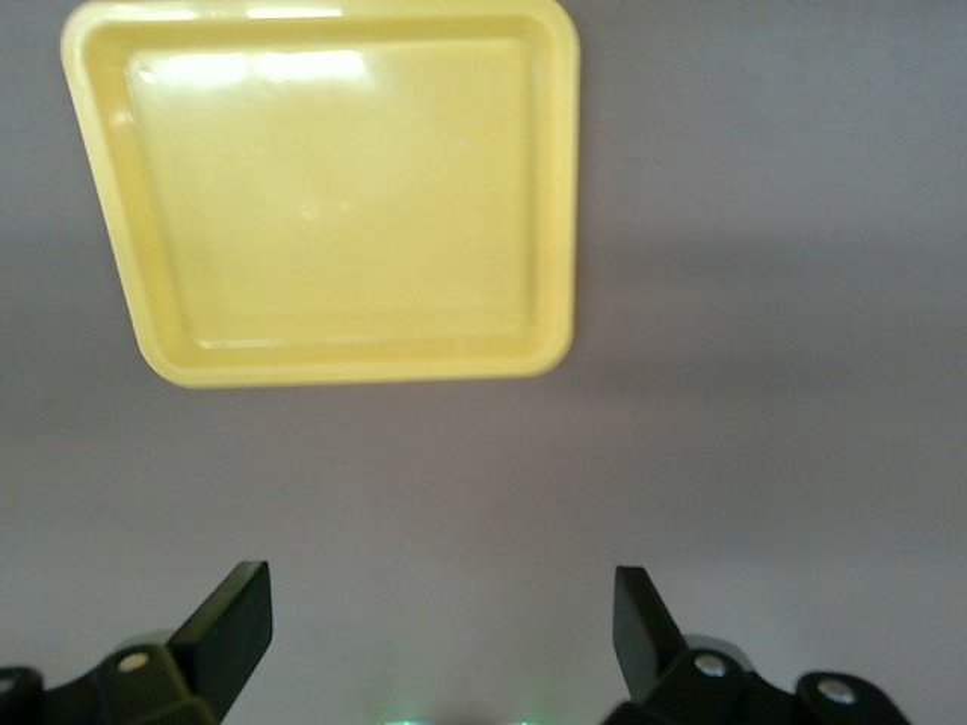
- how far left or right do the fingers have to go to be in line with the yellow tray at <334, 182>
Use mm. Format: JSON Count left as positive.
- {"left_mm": 100}
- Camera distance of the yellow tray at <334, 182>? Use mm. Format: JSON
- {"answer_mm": 433}
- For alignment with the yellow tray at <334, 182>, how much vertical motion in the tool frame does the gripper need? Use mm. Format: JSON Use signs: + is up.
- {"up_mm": 163}
